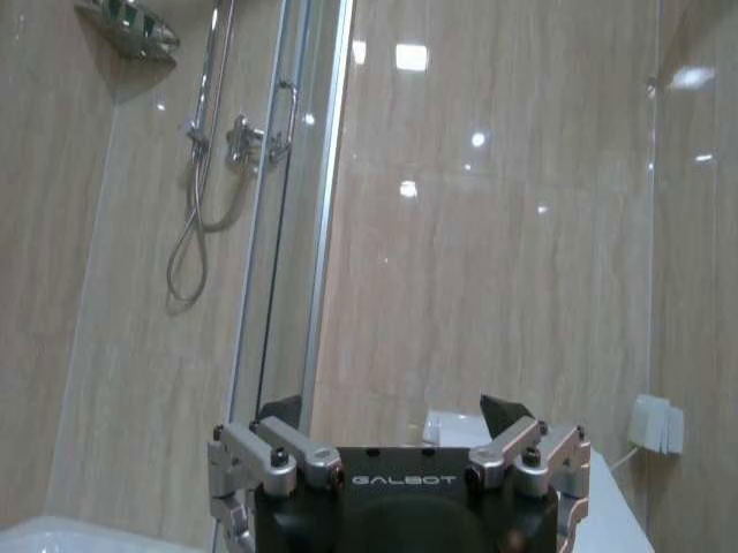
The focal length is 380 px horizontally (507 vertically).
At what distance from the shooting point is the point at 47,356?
1.218 meters

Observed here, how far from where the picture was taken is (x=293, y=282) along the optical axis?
1.295m

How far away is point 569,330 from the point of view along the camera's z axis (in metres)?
1.231

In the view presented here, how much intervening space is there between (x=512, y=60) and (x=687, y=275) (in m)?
0.770

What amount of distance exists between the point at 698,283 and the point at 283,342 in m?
1.239

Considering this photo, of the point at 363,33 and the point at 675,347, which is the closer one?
the point at 675,347

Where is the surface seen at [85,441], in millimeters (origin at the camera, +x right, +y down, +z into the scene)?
(-985, 412, 1263)

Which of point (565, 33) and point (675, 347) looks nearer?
point (675, 347)

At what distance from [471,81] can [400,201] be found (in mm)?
424

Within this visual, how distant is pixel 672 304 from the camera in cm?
112.1

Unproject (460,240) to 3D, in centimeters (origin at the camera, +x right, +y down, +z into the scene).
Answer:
(29.8, -10.6, 129.0)

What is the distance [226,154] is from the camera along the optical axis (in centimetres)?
137.4

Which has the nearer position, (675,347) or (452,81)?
(675,347)

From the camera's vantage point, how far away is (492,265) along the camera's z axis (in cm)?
127.2

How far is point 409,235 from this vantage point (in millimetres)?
1301

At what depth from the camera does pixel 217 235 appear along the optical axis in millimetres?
1333

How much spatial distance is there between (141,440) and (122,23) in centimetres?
108.8

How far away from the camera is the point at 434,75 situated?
1.370 metres

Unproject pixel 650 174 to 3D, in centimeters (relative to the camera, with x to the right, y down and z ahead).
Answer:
(94.7, -27.4, 127.7)

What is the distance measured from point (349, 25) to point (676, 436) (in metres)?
1.415

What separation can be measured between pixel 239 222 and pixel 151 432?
0.612 metres
